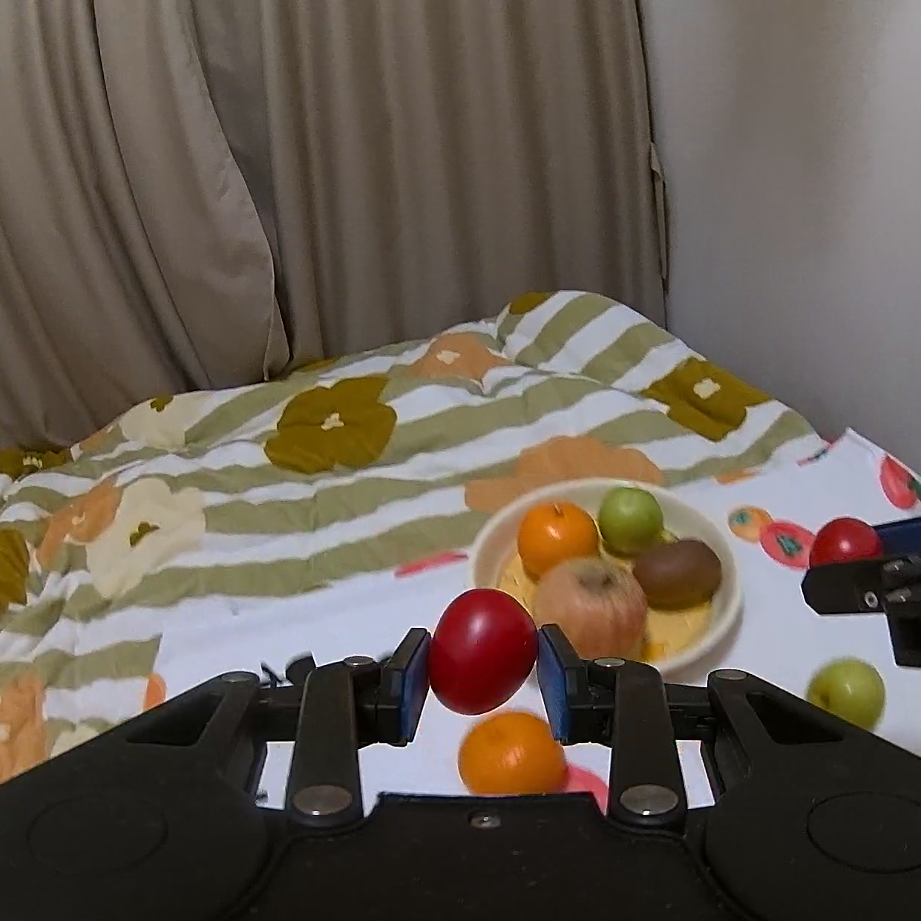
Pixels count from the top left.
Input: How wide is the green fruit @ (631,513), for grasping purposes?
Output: About 51 mm, judging by the image.
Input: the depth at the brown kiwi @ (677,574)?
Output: I'd say 366 mm.
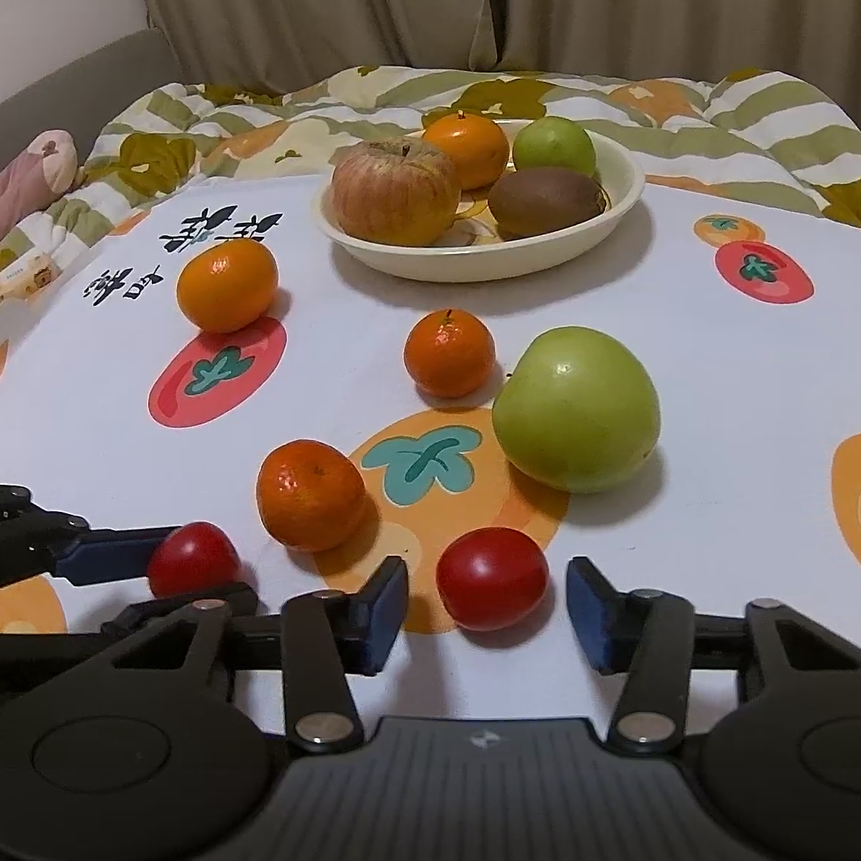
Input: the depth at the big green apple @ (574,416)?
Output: I'd say 165 mm.
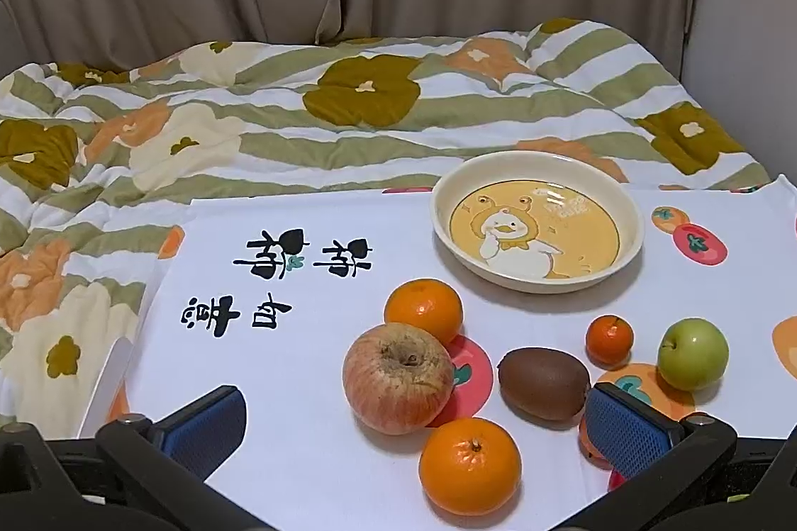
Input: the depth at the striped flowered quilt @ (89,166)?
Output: I'd say 975 mm.
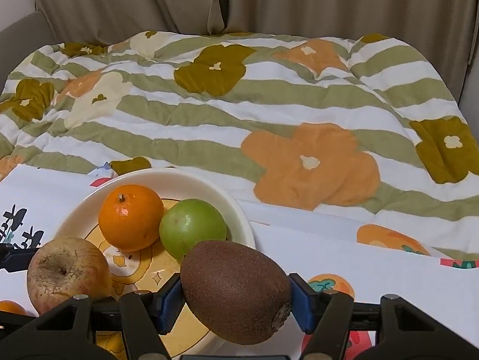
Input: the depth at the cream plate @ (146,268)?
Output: I'd say 238 mm.
